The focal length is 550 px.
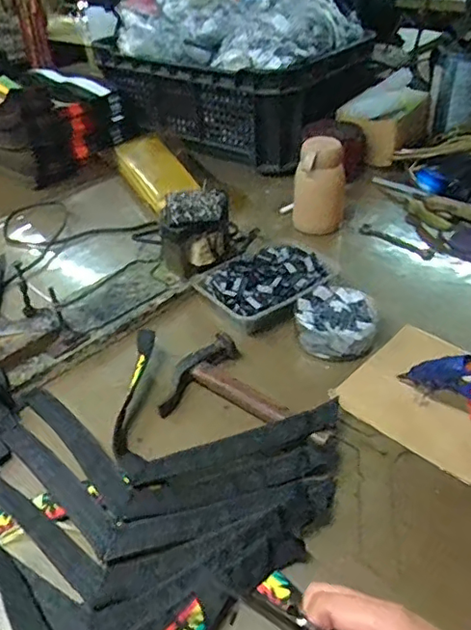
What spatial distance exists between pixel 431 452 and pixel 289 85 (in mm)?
684

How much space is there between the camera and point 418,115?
1.165 metres

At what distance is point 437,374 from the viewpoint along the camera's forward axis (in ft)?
1.776

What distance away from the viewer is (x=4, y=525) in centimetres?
48.4

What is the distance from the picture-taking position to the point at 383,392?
1.951 ft

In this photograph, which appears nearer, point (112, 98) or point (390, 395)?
point (390, 395)

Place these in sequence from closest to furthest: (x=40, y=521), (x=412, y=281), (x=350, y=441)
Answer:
1. (x=40, y=521)
2. (x=350, y=441)
3. (x=412, y=281)

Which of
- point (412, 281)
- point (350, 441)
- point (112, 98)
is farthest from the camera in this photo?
point (112, 98)

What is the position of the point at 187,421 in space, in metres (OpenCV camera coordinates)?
(-0.051, 0.111, 0.579)

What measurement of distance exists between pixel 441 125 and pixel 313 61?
310mm

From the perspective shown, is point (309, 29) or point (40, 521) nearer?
point (40, 521)

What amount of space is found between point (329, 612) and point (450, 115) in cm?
105.2

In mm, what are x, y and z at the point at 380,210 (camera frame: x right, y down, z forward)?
(239, -171, 909)

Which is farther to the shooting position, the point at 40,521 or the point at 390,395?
the point at 390,395

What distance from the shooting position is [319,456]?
0.519m

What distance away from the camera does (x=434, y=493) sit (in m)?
0.501

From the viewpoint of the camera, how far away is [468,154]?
932 millimetres

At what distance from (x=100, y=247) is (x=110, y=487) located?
46.6 centimetres

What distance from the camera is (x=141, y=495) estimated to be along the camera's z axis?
492 millimetres

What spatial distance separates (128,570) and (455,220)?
0.689m

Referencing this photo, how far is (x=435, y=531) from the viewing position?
473 millimetres

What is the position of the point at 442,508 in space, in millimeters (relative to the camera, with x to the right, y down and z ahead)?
(182, 170, 489)

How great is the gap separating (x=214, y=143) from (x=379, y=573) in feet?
2.928
